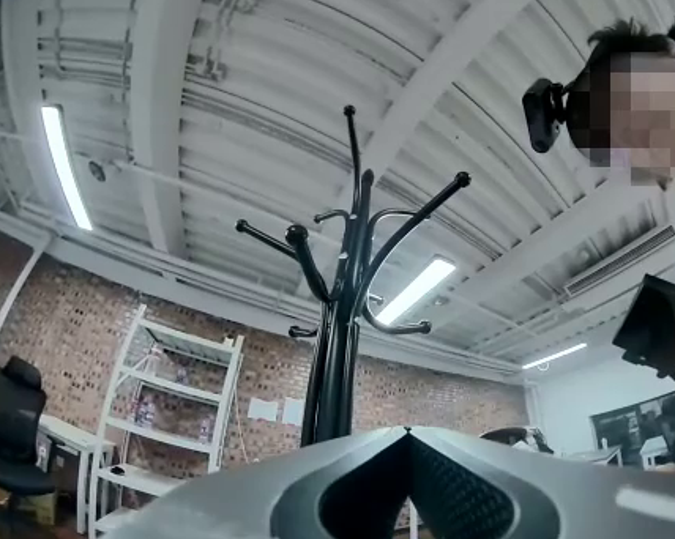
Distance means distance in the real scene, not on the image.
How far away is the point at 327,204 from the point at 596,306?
3689 millimetres

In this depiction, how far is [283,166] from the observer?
1941 mm

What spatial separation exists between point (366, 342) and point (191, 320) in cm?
220.8

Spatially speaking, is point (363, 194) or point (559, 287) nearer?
point (363, 194)

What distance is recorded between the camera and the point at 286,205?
2228mm

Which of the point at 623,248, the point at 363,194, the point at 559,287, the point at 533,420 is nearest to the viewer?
the point at 363,194

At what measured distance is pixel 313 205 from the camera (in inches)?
85.62

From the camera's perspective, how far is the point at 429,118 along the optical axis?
1430 mm

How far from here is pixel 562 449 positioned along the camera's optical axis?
233.0 cm

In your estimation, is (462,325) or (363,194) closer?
(363,194)

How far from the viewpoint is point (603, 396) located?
2065 millimetres

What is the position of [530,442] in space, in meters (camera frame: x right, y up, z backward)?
(0.651, -0.607, -0.511)

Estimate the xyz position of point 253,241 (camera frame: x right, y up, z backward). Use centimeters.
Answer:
(-91.8, 30.7, -267.3)

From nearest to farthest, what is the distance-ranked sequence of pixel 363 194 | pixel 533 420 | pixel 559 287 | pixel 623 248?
pixel 363 194 → pixel 623 248 → pixel 559 287 → pixel 533 420

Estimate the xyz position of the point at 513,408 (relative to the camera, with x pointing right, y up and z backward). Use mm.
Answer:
(3460, -2824, -3395)

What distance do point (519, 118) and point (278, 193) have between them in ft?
6.417

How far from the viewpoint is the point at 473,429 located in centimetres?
290.6

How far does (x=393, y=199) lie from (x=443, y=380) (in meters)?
3.005

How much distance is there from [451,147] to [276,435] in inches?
124.49

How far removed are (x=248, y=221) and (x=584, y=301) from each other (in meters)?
3.966

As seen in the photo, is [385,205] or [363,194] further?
[385,205]

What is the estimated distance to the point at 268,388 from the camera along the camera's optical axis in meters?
2.542

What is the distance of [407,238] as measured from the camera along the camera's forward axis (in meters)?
2.251
